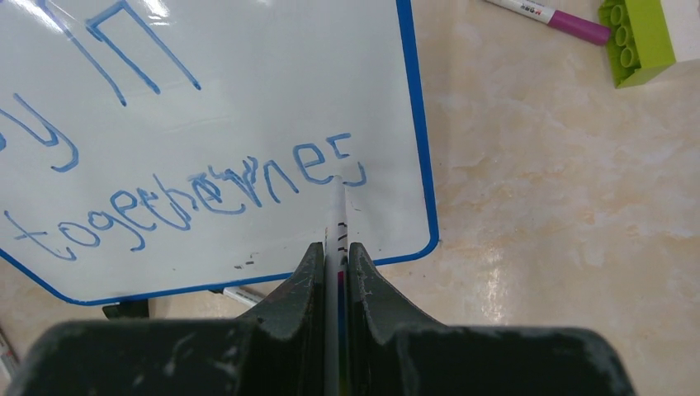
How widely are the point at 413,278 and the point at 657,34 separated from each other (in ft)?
0.74

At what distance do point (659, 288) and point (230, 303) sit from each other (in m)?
0.31

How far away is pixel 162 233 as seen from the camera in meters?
0.23

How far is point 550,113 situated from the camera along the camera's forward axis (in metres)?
0.26

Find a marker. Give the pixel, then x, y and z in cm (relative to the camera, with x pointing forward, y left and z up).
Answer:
(337, 214), at (16.4, 0.6, -0.7)

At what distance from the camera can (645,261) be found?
0.24m

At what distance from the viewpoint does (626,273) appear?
0.794 ft

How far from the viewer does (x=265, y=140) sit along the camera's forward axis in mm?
187

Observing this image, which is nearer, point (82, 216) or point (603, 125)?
point (82, 216)

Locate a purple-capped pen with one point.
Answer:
(536,12)

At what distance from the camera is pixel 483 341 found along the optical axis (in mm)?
34

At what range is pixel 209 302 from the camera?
292 mm

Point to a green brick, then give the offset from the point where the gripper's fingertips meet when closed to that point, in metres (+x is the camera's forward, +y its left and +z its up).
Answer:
[640,37], offset (0.081, -0.193, 0.127)

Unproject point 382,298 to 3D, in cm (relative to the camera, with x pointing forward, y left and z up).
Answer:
(8.7, -0.8, -2.4)

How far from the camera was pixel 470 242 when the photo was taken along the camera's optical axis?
26.2 cm

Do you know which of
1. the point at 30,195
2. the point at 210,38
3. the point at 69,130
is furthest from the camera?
the point at 30,195

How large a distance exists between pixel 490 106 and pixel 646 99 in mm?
107

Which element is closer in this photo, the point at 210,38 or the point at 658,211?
the point at 210,38

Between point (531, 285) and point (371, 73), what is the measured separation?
0.623 ft

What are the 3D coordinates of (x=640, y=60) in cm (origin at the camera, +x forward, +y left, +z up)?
(22.8, -18.8, 9.1)
